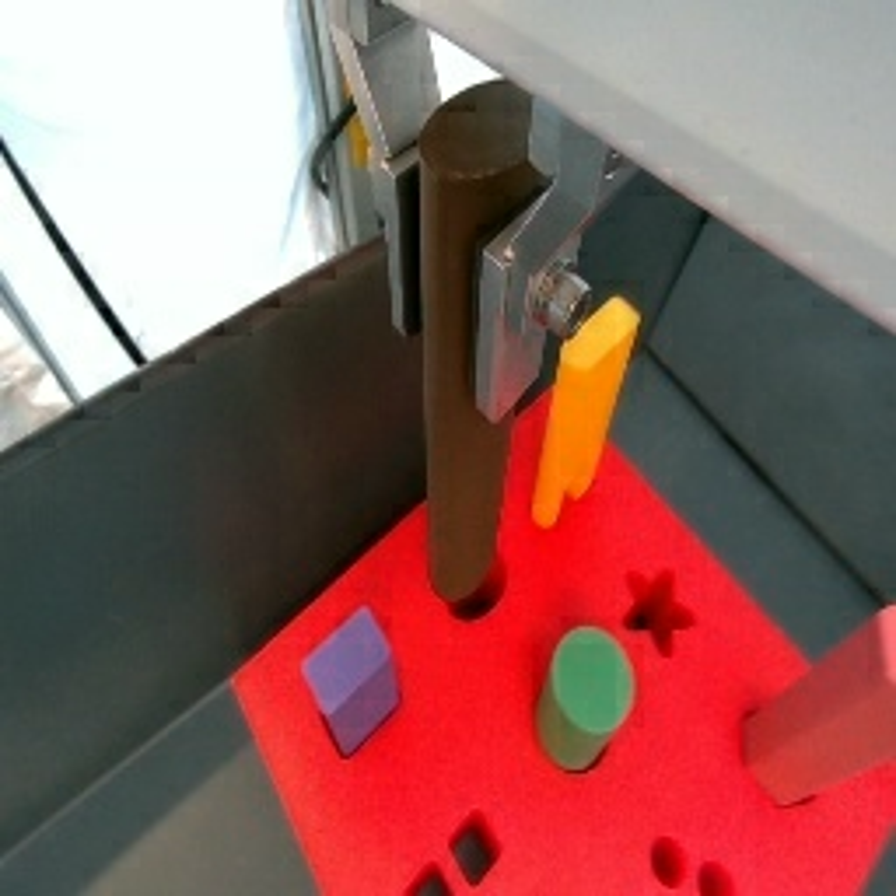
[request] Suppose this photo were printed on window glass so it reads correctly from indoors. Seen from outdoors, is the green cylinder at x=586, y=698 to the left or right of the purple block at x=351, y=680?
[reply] left
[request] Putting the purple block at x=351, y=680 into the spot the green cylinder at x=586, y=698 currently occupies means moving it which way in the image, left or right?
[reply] right
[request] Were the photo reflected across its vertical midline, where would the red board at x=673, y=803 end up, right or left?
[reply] left
